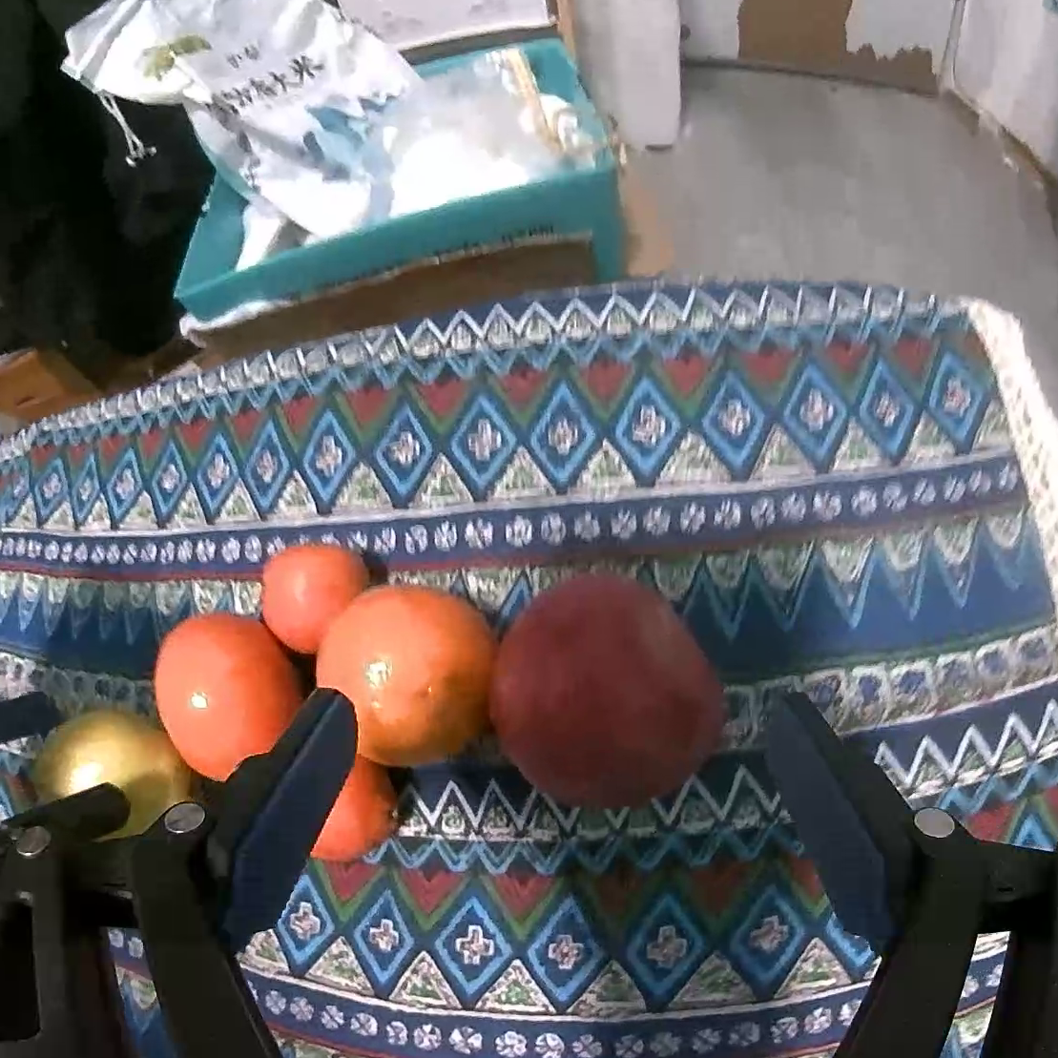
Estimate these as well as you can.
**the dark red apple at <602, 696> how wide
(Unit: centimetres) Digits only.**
6.3

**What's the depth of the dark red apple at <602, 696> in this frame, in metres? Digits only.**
0.150

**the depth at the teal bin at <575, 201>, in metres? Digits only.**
0.359

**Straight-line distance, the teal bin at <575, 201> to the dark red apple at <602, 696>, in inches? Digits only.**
13.7

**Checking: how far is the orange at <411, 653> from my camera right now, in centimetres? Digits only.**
17.7

